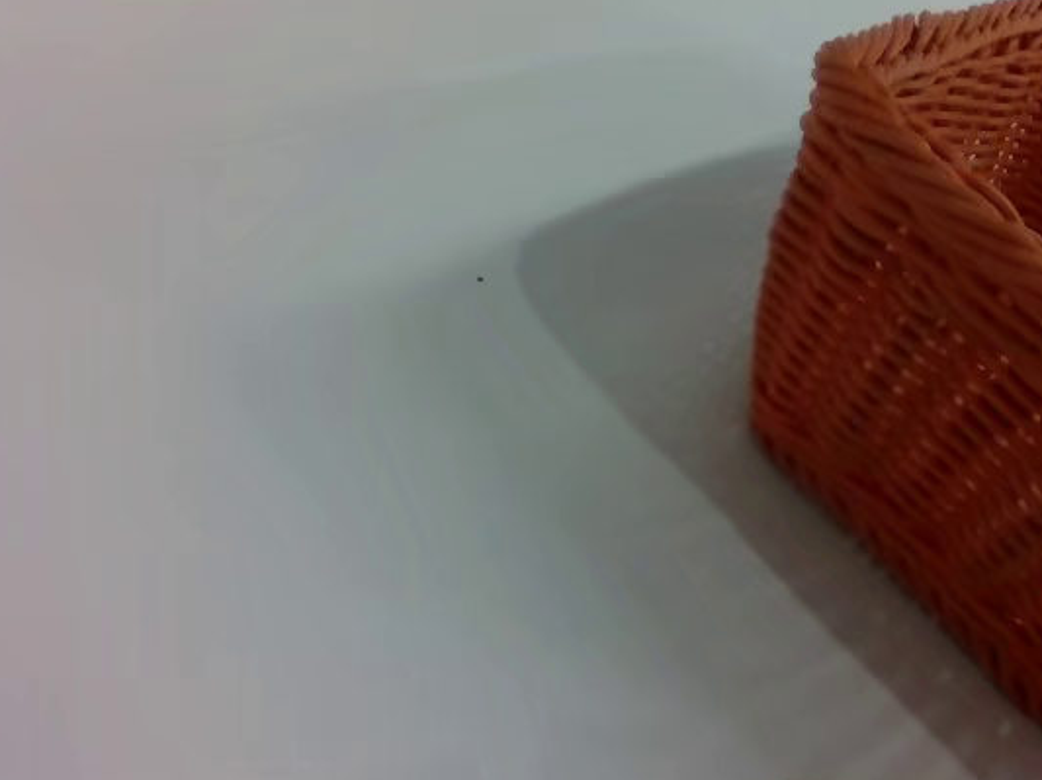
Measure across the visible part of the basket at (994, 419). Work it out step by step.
Physical size ≈ 18.0 cm
Edge pixels: (989, 4), (989, 675)
Apparent size = 675 - 4 = 671 px
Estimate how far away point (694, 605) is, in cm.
25.1
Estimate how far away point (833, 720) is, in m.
0.249
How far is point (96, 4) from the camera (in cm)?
28.7
